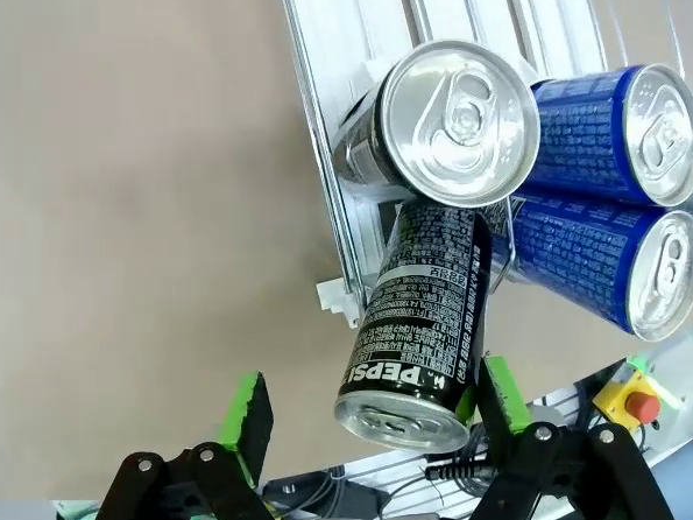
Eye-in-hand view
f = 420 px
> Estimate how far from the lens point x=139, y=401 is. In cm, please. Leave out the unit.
25.1
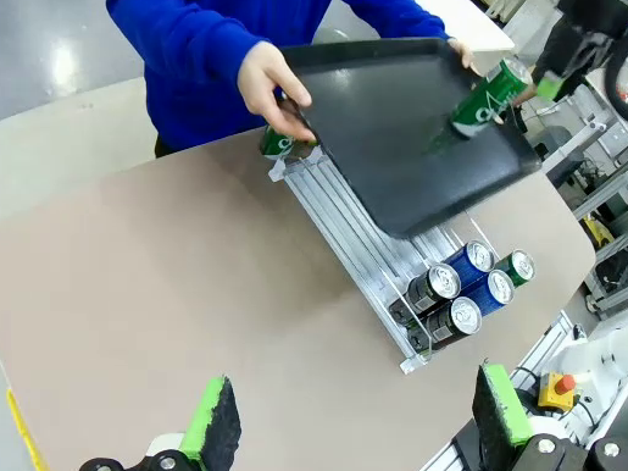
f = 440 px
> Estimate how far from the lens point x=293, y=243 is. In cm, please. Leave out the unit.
65.6
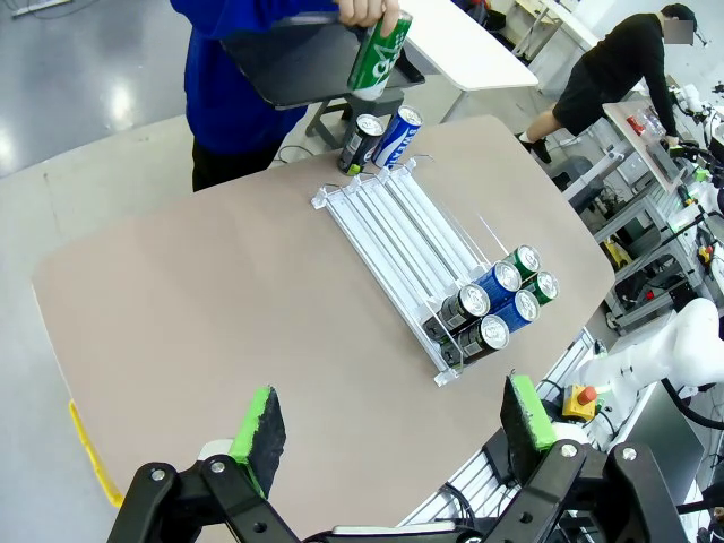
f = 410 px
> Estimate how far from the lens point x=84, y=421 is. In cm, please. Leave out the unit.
41.6
